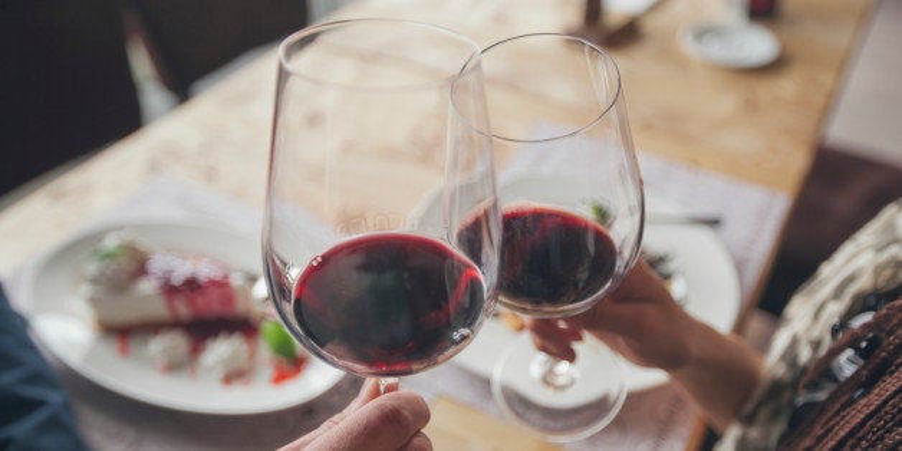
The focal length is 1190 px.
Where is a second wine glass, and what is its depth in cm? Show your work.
Position in the image: (562, 219)
Opposite edges: (556, 35), (565, 440)
Size in pixels = √((565 − 556)² + (440 − 35)²) = 405 px
True size ≈ 18.9 cm
Depth = focal length × true size / size in pixels = 1190 × 18.9 / 405 = 55.5 cm
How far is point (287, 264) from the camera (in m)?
0.519
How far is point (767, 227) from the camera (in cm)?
78.7
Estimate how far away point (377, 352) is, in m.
0.517
